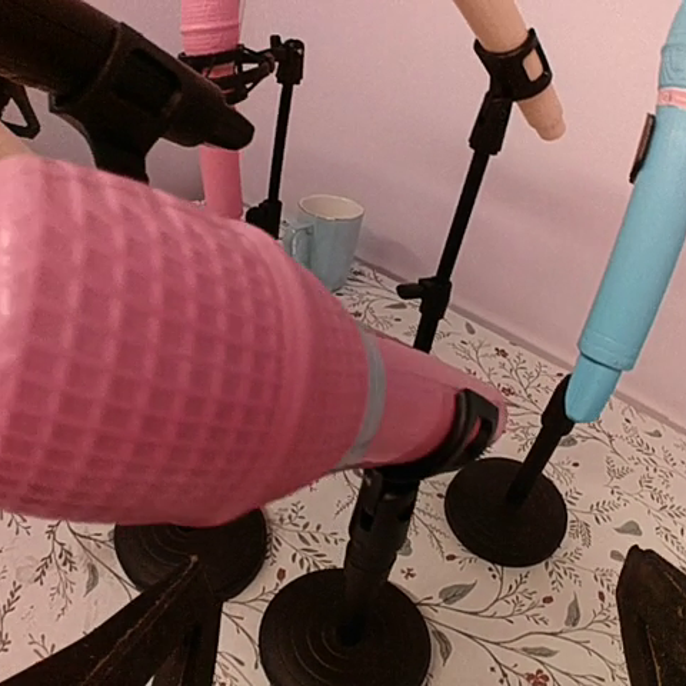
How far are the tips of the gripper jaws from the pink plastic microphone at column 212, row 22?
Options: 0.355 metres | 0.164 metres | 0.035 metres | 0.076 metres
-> 0.355 metres
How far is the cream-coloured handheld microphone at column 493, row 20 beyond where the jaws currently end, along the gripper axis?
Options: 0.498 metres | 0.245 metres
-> 0.245 metres
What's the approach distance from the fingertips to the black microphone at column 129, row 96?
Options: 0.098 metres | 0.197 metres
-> 0.098 metres
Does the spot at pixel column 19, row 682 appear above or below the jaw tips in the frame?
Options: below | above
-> below
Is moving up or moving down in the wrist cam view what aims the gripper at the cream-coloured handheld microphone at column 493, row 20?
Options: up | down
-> up
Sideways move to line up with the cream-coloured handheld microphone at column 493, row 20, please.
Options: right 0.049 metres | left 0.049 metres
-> right 0.049 metres
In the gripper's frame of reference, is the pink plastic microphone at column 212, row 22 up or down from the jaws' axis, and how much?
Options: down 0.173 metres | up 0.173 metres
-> up 0.173 metres
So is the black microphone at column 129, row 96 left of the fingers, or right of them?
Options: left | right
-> left
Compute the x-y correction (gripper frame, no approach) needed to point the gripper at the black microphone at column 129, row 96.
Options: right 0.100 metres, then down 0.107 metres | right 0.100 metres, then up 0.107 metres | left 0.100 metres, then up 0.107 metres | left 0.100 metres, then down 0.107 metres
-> left 0.100 metres, then up 0.107 metres
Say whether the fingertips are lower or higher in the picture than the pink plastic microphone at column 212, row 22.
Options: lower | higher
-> lower
